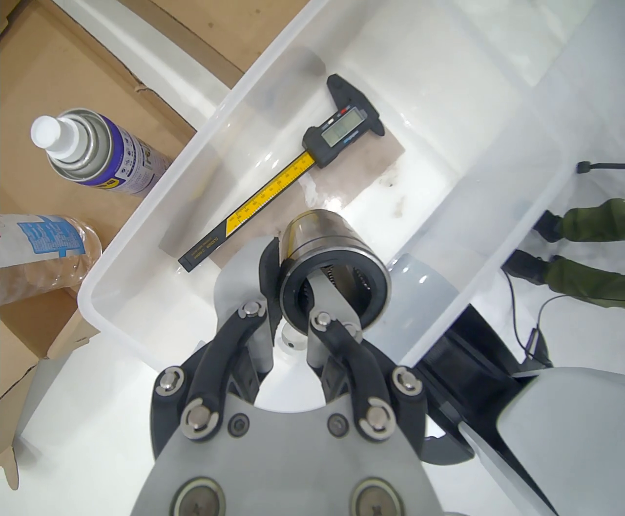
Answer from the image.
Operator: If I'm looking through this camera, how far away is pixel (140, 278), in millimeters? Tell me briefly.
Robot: Seen from the camera, pixel (140, 278) lies at a depth of 196 millimeters.
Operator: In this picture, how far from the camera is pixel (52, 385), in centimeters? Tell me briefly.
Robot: The distance from the camera to pixel (52, 385) is 24.0 centimeters.
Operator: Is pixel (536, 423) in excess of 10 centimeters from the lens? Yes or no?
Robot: yes
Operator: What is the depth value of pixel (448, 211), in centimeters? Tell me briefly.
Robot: From the viewpoint of this photo, pixel (448, 211) is 23.4 centimeters away.
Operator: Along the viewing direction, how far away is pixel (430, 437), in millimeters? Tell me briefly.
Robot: From the viewpoint of this photo, pixel (430, 437) is 688 millimeters away.
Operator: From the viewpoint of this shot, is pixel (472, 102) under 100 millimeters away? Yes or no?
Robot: no
